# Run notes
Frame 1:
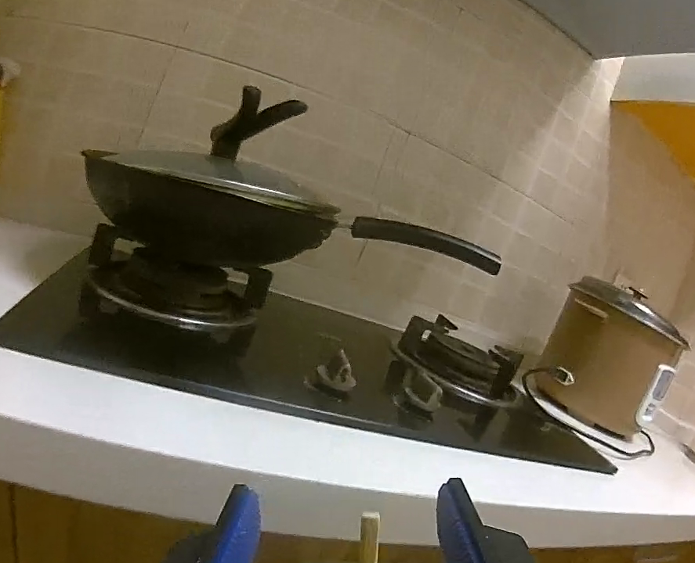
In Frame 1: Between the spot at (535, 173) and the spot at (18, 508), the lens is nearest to the spot at (18, 508).
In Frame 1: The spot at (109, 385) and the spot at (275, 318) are 33.3 centimetres apart.
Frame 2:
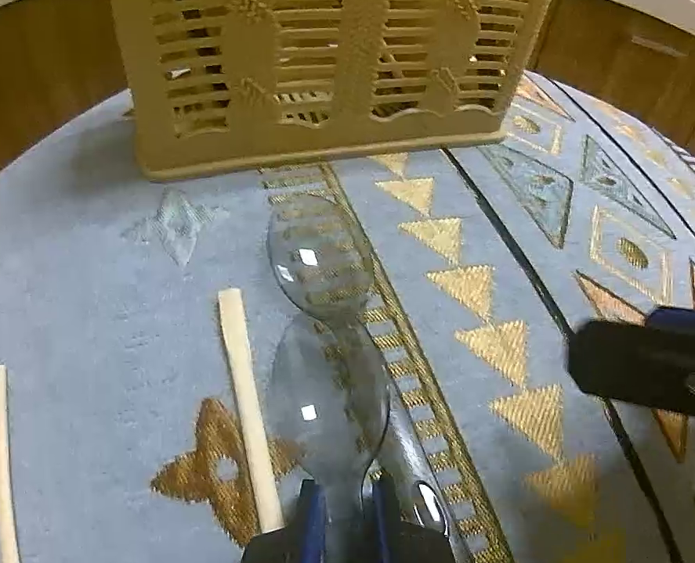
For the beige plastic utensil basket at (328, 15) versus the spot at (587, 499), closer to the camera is the spot at (587, 499).
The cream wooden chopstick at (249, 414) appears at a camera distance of 13.5 centimetres.
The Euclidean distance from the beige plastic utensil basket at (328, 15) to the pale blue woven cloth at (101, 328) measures 13.9 centimetres.
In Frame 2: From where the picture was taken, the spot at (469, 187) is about 21.2 centimetres away.
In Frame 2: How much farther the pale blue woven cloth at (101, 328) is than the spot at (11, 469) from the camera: 3.5 centimetres.
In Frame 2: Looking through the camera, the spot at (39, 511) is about 10.9 centimetres away.
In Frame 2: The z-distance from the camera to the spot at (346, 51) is 17.7 centimetres.
